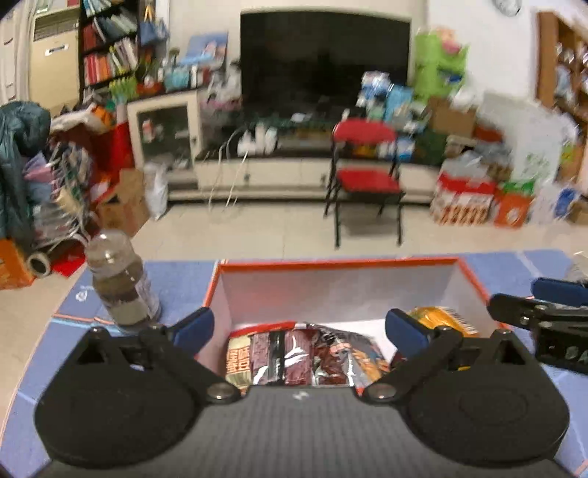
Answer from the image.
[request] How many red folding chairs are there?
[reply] One
[request] How far into the scene is the spot at pixel [104, 96], counting from the camera in m? No need to be exact.
[reply] 1.4m.
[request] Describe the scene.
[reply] A white bin with an orange-red rim sits on a blue table, holding colorful packages, with a clear jar beside it. Behind the table is a cluttered room with a folding chair, a large dark screen, shelves of books and various boxes and bags. Two dark gripper fingers are in the foreground, and part of another dark device shows at the right edge.
[request] Depth of the box located at [338, 263] from the viewer in m? No need to be exact.
[reply] 0.3m.
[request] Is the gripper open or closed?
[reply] The gripper is open, with a gap between its two dark fingers.
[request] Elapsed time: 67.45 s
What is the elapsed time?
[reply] 67.45 s
